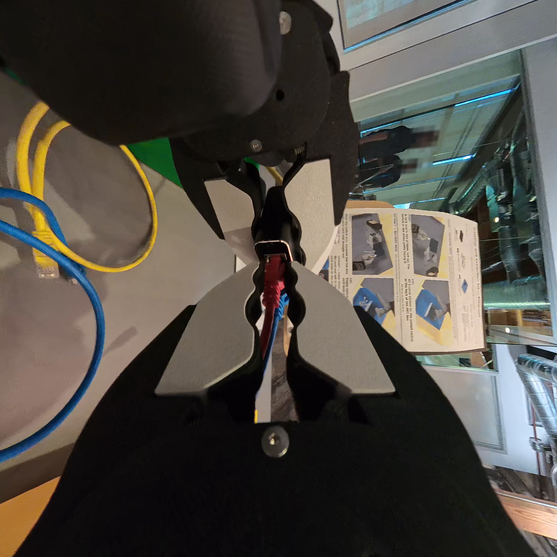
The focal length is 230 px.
Input: Check the photo: how much farther is the spot at (98, 204) than the spot at (164, 377)?
A: 35 centimetres B: 7 centimetres C: 12 centimetres D: 21 centimetres
Output: D: 21 centimetres
Input: Check the photo: how much farther is the spot at (463, 356) than the spot at (381, 341)?
A: 485 centimetres B: 337 centimetres
Output: B: 337 centimetres
Input: Check the photo: how much farther is the spot at (466, 125) than the spot at (209, 320)?
A: 940 centimetres B: 233 centimetres C: 371 centimetres D: 590 centimetres
Output: C: 371 centimetres
Input: How far apart are the spot at (98, 204) and the spot at (233, 341) in real space, point to point?
A: 16 centimetres B: 29 centimetres
Output: B: 29 centimetres
Input: How far away from the viewer does the spot at (233, 341) sit?
A: 16 centimetres B: 2 centimetres C: 8 centimetres D: 4 centimetres
Output: C: 8 centimetres
Input: How far would I have to move to get from the spot at (463, 356) to the spot at (209, 320) in a straight line?
A: 448 centimetres B: 754 centimetres
Output: A: 448 centimetres
